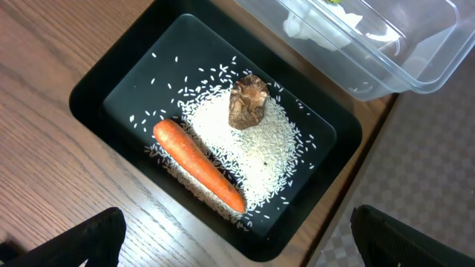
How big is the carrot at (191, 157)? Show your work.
Real size ~ 13.4 cm
Opposite edges: (157, 123), (244, 210)
Apparent size = sqrt((244 - 157)**2 + (210 - 123)**2) = 123 px
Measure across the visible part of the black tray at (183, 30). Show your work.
Real size ~ 27.2 cm
Opposite edges: (118, 41), (318, 200)
Apparent size = sqrt((318 - 118)**2 + (200 - 41)**2) = 256 px
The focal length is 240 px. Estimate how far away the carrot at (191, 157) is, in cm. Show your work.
Depth = focal length * real size / apparent size = 240 * 13.4 / 123 = 26.1 cm
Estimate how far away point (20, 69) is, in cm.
28.1
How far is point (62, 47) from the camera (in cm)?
28.6
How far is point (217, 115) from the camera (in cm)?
28.7
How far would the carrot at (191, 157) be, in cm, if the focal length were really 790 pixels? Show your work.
Depth = focal length * real size / apparent size = 790 * 13.4 / 123 = 86.1 cm
